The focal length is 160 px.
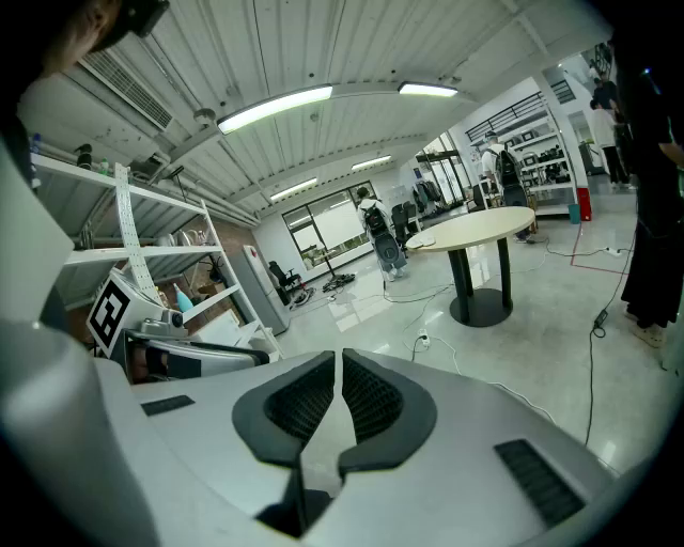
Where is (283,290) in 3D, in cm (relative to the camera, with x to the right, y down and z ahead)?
(-142.9, 54.5, 413.1)

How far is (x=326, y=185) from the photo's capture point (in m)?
4.993

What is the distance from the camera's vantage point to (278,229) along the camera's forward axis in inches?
196.11

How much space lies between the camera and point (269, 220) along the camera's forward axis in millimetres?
4919

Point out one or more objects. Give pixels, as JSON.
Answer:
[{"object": "table", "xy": [470, 225]}]

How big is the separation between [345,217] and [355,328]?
4.164m

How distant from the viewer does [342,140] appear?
114.05 inches

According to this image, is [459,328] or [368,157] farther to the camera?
[368,157]

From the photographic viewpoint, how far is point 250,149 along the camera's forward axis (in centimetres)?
200.2

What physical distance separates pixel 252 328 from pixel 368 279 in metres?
2.370

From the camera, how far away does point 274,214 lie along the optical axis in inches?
193.23

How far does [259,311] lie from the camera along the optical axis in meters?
2.337

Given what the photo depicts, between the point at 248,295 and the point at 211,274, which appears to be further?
the point at 248,295

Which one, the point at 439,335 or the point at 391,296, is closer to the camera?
the point at 439,335

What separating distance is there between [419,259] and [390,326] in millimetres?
2002

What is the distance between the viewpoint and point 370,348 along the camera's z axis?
139.0cm

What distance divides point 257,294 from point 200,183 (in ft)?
7.079

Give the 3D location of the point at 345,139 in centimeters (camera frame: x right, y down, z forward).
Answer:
(16.5, -277.0, 290.9)
